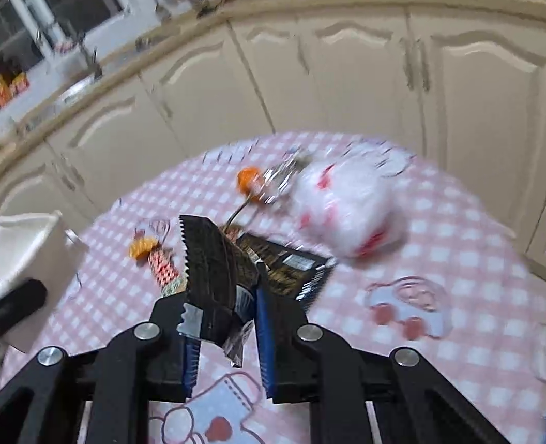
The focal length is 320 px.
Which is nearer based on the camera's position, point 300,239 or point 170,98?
point 300,239

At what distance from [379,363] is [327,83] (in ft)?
3.43

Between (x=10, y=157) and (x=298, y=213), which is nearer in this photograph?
(x=298, y=213)

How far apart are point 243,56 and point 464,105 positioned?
0.93 m

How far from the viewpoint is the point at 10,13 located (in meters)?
0.97

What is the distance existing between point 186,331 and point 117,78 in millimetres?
1167

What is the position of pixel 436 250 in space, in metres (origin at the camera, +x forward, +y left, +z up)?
(0.231, -0.131, -0.025)

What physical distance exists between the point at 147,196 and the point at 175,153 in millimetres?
869

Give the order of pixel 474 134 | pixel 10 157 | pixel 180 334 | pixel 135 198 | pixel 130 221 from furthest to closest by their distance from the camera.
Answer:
1. pixel 10 157
2. pixel 474 134
3. pixel 135 198
4. pixel 130 221
5. pixel 180 334

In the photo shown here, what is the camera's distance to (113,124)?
1029 mm

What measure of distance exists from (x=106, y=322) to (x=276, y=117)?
1.27m

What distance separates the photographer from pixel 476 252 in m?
0.21

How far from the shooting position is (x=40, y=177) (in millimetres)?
927

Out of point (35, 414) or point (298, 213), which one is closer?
point (35, 414)

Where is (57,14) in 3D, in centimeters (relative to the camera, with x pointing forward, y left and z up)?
(113.9, 111.8, 109.6)

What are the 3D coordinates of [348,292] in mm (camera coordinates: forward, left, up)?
(237, -59, -54)

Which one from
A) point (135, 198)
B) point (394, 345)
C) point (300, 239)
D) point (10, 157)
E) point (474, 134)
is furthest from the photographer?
point (10, 157)

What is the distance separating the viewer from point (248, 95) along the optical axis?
133.5 cm

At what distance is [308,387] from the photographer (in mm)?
68

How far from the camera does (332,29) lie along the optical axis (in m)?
0.79

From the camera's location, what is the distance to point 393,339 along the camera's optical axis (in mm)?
199

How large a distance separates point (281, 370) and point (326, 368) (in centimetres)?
1.1

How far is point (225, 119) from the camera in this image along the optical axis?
1.32 m
